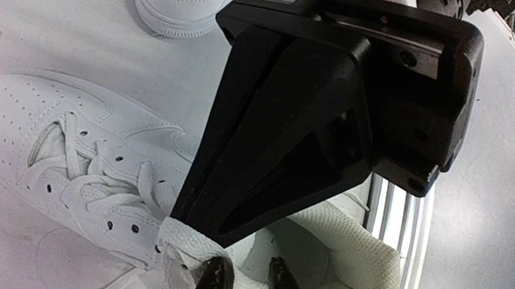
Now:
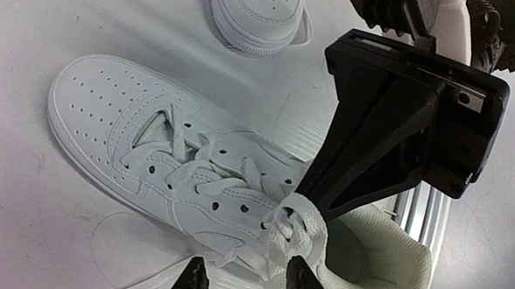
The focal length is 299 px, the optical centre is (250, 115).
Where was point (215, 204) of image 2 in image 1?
[110, 223]
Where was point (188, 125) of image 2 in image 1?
[85, 133]
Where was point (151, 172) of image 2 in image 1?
[49, 191]
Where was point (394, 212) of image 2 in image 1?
[370, 192]
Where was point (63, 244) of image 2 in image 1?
[11, 266]
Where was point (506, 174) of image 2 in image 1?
[499, 133]
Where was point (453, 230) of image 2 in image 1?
[443, 203]
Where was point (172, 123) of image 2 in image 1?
[65, 135]
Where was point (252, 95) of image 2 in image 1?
[183, 84]
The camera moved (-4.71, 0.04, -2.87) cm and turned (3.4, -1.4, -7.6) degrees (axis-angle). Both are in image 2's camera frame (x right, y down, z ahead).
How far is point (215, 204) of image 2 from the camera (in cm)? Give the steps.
Match in image 1: (110, 223)
Lens distortion: too large to triangulate
Depth: about 14.4 cm
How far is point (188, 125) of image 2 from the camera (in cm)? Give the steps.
Match in image 1: (85, 133)
Lens distortion: too large to triangulate
Depth: about 16.6 cm
